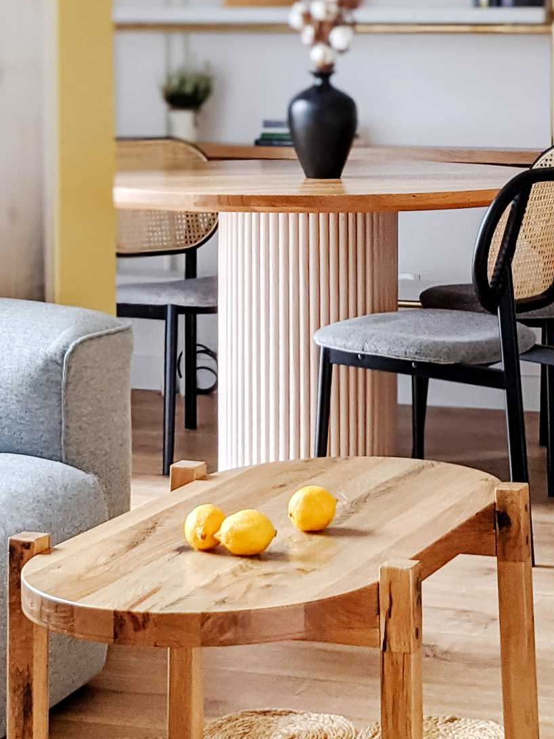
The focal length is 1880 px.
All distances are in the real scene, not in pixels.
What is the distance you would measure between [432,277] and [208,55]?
1.15 m

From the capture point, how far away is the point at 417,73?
20.4 feet

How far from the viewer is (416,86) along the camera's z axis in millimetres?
6234

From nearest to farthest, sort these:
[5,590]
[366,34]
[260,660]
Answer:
[5,590] < [260,660] < [366,34]

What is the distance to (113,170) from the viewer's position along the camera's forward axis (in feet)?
11.0

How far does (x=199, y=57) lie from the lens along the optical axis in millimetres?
6462

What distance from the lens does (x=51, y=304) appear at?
311cm

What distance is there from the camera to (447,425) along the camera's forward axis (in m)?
5.53

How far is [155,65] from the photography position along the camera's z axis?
6.50 m

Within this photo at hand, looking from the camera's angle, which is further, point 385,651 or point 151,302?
point 151,302

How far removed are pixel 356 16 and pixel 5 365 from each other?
11.6 ft

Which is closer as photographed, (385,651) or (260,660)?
(385,651)

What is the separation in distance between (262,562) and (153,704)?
0.85 meters

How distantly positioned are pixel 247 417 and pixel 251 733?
169cm

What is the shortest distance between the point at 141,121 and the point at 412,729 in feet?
15.4

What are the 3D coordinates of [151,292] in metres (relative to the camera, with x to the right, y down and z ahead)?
(-0.34, -0.21, 5.04)

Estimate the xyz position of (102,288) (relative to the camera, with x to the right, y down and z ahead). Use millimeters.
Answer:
(-311, -145, 3358)

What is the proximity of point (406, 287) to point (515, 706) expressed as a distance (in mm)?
3707

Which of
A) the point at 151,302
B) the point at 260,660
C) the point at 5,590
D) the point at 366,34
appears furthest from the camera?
the point at 366,34

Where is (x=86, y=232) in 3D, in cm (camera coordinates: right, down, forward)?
(-34, -24, 332)

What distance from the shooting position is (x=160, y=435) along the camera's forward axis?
5.31 meters

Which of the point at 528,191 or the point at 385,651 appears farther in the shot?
the point at 528,191

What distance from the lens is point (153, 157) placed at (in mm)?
5462
